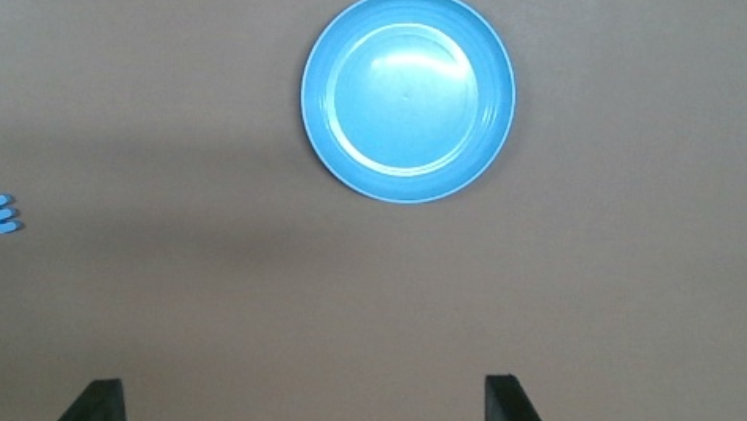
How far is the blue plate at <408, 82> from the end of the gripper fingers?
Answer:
44.3 centimetres
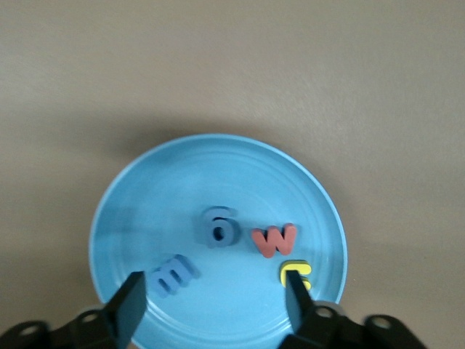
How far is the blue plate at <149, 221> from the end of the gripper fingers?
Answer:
9.1 centimetres
